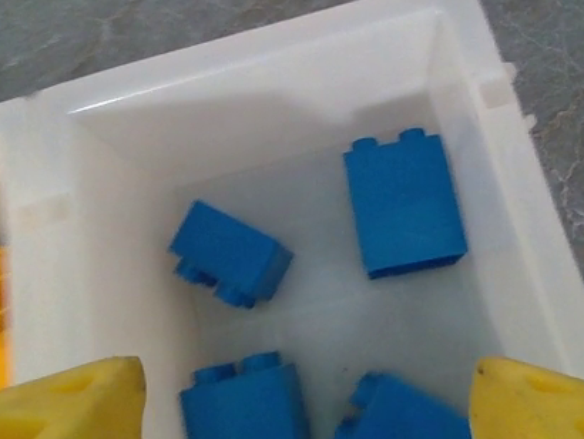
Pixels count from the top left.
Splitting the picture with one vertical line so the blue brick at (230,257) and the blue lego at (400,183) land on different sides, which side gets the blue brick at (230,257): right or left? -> Left.
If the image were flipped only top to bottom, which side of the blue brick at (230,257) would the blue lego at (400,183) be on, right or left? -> Right.
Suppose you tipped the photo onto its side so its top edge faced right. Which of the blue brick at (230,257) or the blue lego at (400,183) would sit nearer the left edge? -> The blue brick.
